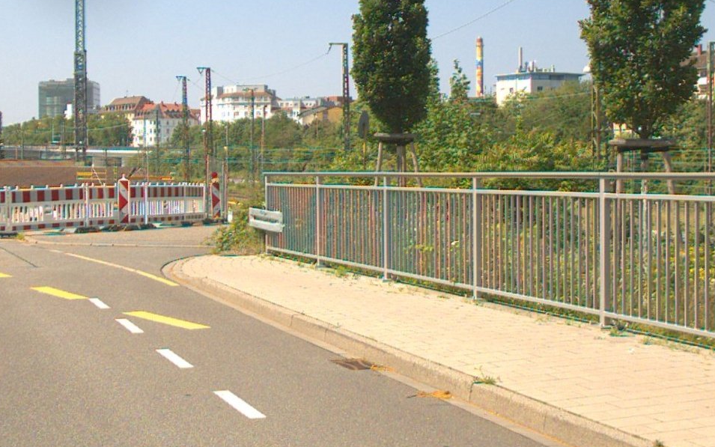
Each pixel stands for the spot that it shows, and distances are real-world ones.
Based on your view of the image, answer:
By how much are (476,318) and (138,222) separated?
20033 mm

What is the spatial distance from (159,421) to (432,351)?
2.72 metres

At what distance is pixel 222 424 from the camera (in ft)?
24.4

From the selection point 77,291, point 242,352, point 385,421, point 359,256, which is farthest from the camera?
point 359,256

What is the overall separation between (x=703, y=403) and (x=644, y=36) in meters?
6.72

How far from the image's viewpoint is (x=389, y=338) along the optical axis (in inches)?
408

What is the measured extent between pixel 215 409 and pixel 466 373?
1838 millimetres

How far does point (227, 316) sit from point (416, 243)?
269cm

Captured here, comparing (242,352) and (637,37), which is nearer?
(242,352)

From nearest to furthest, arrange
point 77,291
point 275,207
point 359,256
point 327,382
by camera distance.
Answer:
point 327,382 < point 77,291 < point 359,256 < point 275,207

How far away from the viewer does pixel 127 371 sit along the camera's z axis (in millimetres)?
9481

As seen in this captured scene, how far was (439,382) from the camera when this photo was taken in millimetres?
8831

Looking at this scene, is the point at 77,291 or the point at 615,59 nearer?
the point at 615,59

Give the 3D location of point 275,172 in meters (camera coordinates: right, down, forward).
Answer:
(-1.49, -0.89, 21.96)

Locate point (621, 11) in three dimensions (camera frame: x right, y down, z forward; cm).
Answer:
(288, -220, 1328)

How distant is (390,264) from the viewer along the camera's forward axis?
1529cm

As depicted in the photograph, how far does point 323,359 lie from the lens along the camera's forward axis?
32.6 ft

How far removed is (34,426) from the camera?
7296mm

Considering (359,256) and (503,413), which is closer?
(503,413)

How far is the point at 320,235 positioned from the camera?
17581 mm

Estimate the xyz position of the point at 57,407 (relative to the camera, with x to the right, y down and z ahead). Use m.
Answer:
(-1.98, 1.16, 7.92)

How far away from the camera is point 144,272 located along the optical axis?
57.5ft

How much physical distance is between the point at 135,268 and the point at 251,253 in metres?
2.71
